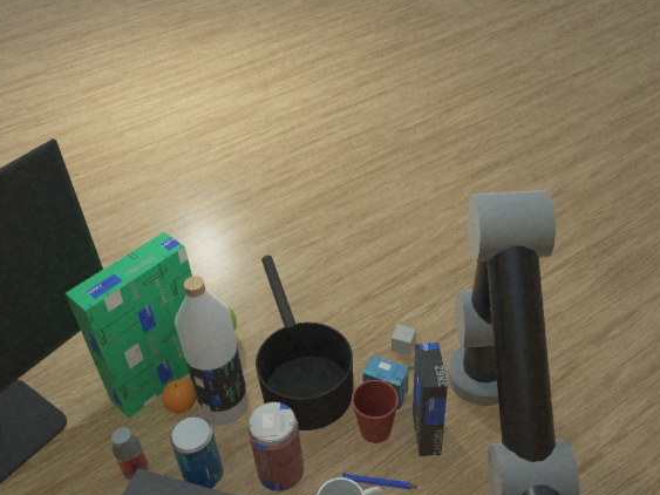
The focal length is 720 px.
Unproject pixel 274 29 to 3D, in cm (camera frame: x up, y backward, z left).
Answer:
(73.5, -243.0, 18.6)

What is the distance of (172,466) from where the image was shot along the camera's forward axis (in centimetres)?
122.7

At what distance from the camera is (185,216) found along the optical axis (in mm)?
1718

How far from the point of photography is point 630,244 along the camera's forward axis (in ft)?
5.135

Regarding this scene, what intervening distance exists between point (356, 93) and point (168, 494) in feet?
4.302

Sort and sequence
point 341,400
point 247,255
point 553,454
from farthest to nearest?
1. point 247,255
2. point 341,400
3. point 553,454

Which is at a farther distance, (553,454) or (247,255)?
(247,255)

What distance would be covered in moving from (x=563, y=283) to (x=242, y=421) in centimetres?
71.3

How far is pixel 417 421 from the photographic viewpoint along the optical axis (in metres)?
1.191

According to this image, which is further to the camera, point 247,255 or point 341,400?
point 247,255

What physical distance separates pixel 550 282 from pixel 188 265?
74.9cm

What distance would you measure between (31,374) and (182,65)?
3.973 ft

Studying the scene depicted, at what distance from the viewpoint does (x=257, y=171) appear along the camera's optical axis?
1835 mm

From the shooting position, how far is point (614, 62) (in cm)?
215.5

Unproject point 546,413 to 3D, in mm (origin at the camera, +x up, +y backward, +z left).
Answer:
(-229, -993, -300)

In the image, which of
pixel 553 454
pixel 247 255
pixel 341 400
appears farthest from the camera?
pixel 247 255

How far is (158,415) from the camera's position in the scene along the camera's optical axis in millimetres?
1303

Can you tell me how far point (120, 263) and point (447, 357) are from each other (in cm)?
62.0

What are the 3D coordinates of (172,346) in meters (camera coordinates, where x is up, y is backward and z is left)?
(-0.178, -1.302, 0.282)

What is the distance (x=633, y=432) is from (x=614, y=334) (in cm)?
21.8

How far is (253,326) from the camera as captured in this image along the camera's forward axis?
4.752ft

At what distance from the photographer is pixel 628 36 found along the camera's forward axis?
2272 millimetres
